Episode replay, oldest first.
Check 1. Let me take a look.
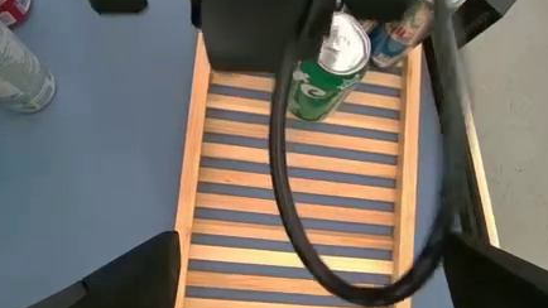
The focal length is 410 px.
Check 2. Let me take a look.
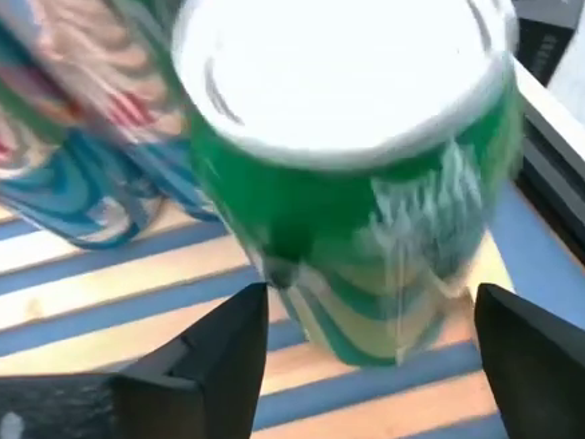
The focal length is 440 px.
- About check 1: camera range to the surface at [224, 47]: 19.9 cm
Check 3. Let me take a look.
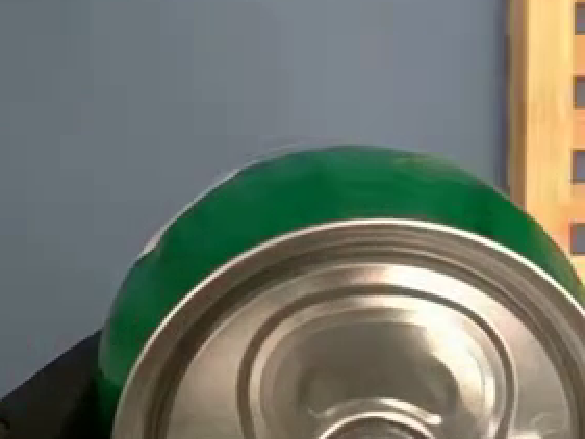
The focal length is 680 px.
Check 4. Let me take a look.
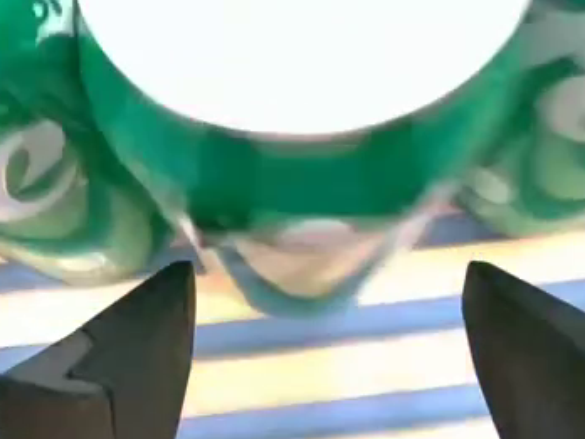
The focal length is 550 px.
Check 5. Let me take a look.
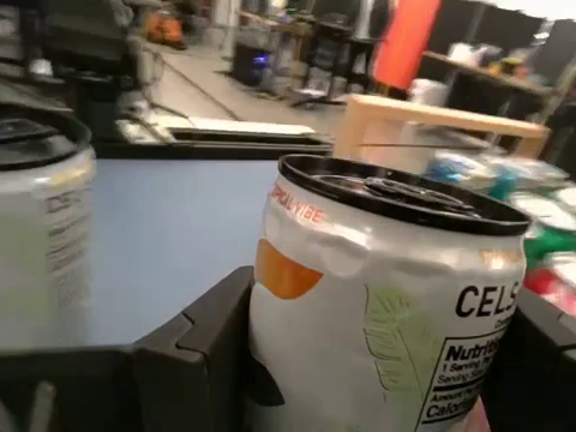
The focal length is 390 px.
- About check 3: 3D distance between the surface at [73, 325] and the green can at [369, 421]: 19.2 cm
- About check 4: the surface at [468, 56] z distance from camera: 6.0 cm
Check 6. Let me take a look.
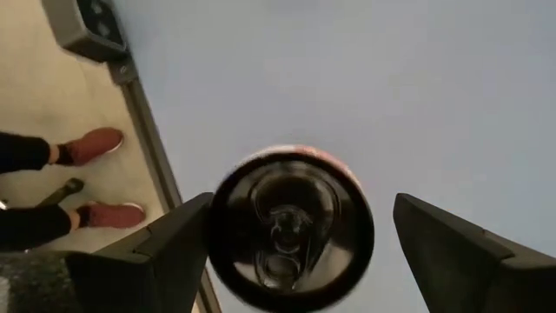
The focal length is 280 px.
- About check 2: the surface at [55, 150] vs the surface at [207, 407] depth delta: 8.3 cm
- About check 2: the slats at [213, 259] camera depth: 19.4 cm
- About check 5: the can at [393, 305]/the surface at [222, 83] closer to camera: The can at [393, 305]
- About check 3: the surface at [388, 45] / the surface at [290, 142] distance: 5.2 cm
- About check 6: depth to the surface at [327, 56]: 23.6 cm
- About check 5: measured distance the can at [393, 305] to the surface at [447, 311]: 1.0 cm
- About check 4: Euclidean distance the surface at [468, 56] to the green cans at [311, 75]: 1.8 cm
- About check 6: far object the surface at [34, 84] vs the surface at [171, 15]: The surface at [34, 84]
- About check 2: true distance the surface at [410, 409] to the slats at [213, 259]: 10.2 cm
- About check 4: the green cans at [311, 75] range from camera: 6.0 cm
